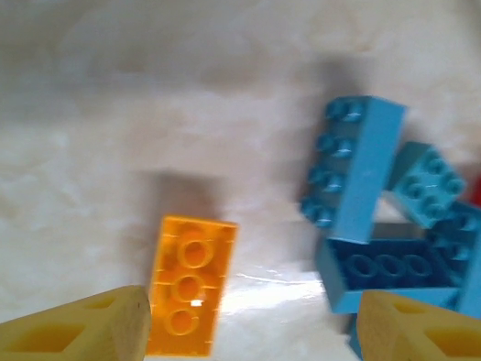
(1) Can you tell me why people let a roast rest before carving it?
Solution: To keep the juices in
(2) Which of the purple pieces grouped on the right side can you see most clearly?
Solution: The pieces grouped on the right side aren't purple; they are blue.
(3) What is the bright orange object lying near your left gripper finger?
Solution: It is a plastic toy brick.
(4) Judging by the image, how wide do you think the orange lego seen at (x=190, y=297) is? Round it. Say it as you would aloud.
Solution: three centimetres
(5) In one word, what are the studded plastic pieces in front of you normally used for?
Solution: Building
